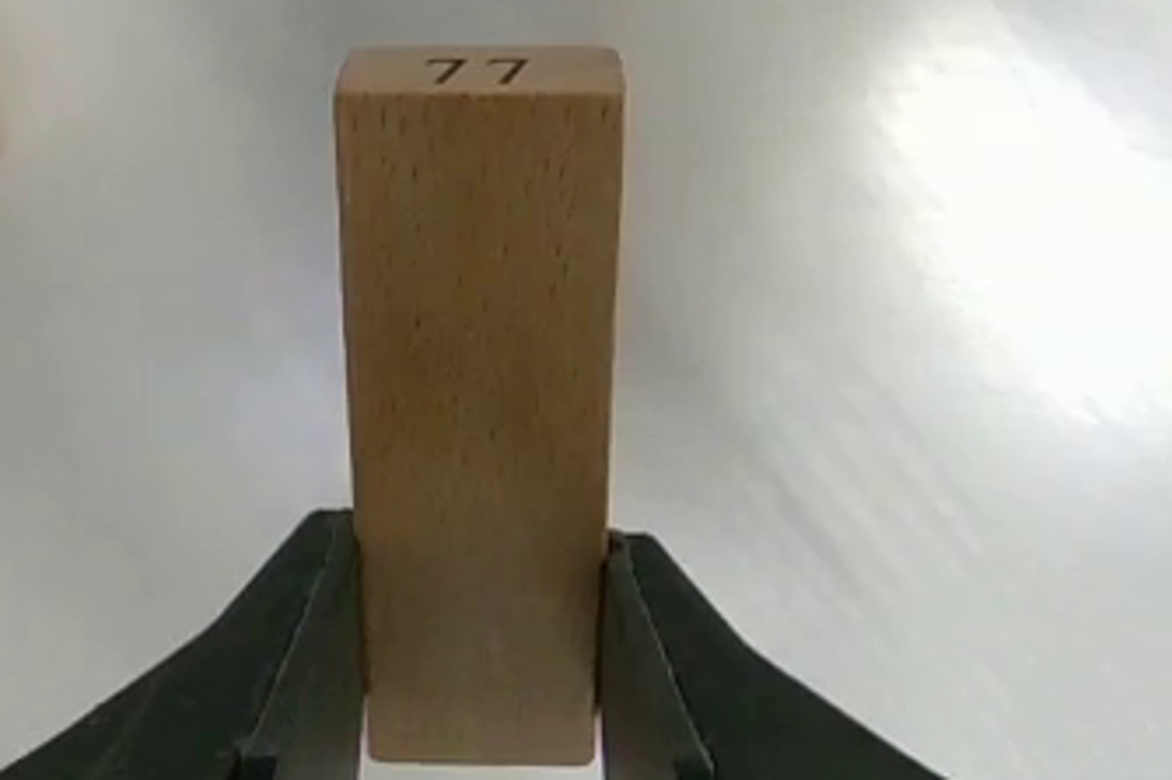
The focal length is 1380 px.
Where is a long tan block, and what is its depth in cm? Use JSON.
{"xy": [481, 155], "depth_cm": 11.1}
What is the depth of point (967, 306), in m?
0.178
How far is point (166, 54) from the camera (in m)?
0.180
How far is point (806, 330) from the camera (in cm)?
18.2
